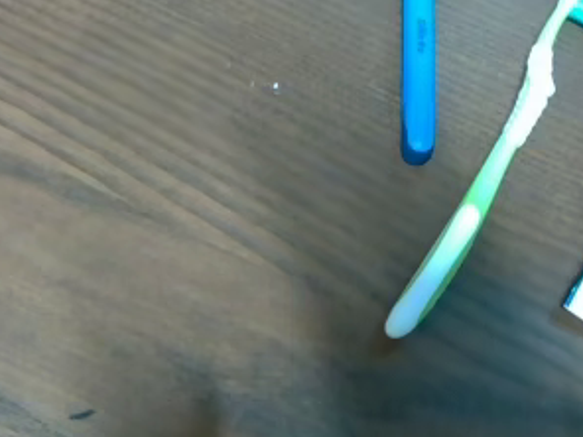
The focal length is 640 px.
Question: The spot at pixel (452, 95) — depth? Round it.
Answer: Close to 23 cm.

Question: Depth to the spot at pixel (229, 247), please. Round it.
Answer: Roughly 20 cm from the viewpoint.

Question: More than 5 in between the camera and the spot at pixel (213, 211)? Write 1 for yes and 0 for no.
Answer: 1

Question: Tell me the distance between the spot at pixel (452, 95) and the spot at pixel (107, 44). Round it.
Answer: Somewhere around 12 cm.

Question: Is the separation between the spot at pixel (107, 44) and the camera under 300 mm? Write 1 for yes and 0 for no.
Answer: 1

